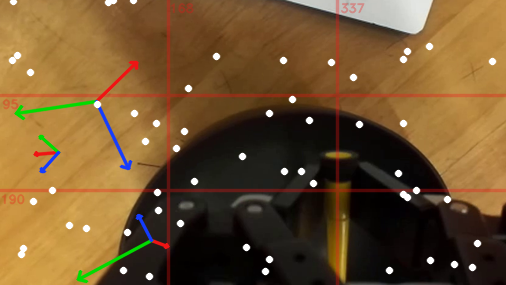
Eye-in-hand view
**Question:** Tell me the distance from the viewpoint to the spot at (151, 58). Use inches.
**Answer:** 10.3 inches

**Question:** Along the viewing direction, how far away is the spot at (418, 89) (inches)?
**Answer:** 11.1 inches

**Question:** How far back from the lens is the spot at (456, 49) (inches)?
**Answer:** 10.9 inches

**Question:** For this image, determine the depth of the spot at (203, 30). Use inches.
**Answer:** 10.2 inches

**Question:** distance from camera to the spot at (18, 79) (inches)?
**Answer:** 10.2 inches

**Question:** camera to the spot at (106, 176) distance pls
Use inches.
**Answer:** 11.1 inches

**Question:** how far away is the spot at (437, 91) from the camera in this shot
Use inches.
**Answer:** 11.2 inches

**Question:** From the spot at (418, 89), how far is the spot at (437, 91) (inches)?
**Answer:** 0.5 inches

